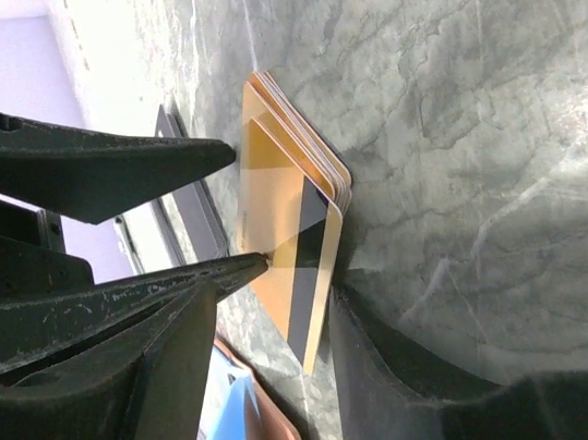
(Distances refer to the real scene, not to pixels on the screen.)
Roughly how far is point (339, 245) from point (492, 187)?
0.062m

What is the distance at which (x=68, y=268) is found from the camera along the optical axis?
0.646 ft

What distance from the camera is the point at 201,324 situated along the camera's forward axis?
124 mm

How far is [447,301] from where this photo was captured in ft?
0.348

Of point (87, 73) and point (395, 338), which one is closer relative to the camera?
point (395, 338)

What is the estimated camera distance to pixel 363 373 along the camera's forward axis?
8.4 cm

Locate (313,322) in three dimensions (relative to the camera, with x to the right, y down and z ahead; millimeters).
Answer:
(7, 36, 163)

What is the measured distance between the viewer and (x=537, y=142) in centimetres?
7.5

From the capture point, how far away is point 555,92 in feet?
0.230

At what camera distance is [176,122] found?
0.263 m

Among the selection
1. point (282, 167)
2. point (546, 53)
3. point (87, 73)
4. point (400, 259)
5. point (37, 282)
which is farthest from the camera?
point (87, 73)

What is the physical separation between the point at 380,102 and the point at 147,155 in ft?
0.337

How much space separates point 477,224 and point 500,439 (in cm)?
6.0

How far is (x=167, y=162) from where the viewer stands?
0.608ft

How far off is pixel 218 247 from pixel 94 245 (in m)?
0.617

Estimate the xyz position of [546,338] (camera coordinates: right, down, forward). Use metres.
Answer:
(0.046, 0.021, 0.085)

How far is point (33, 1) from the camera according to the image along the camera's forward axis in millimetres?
742

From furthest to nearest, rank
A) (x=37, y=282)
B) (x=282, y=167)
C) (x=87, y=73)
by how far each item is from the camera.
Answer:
(x=87, y=73), (x=37, y=282), (x=282, y=167)

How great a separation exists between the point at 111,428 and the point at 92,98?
0.594 m

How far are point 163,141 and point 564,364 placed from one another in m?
0.149

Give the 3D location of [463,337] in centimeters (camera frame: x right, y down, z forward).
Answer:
(3.8, 2.6, 10.5)

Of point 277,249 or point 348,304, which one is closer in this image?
point 348,304

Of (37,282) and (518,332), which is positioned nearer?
(518,332)
